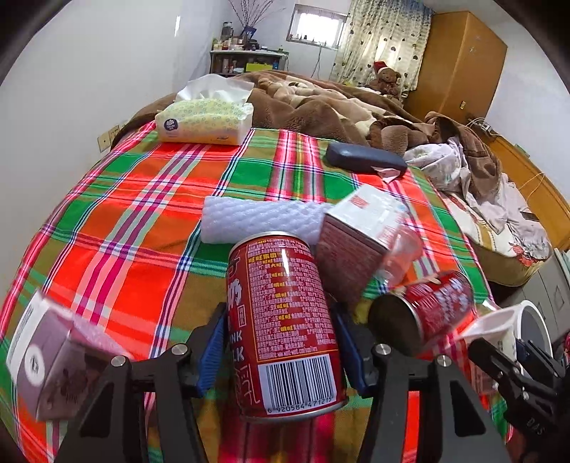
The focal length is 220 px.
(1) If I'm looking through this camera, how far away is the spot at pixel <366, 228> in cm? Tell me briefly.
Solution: Roughly 9.8 cm from the viewpoint.
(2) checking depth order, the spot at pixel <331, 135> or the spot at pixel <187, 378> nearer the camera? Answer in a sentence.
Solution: The spot at pixel <187, 378> is the nearer one.
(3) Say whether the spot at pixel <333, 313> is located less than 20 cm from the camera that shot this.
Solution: yes
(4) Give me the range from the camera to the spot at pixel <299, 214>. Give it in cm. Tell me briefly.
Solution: Around 14.3 cm.
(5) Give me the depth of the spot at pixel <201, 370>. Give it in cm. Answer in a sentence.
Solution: I'd say 6.7 cm.
